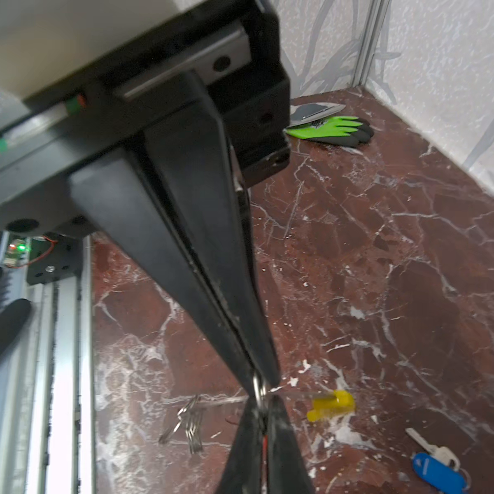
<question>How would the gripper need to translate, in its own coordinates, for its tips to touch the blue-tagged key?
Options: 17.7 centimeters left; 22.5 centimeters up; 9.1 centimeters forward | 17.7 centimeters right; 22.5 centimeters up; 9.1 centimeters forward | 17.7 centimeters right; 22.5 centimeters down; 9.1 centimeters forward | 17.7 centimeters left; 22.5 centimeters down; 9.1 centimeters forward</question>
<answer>17.7 centimeters right; 22.5 centimeters down; 9.1 centimeters forward</answer>
